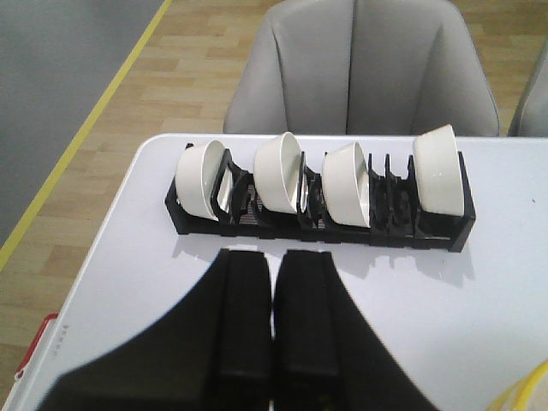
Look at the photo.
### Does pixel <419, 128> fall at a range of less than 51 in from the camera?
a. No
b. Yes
b

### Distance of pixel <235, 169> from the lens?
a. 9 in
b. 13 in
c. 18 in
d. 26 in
d

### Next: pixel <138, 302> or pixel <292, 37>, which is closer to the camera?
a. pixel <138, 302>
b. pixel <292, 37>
a

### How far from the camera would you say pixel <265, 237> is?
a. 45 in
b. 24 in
b

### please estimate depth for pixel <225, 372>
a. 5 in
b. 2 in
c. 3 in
c

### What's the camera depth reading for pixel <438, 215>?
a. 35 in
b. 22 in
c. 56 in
b

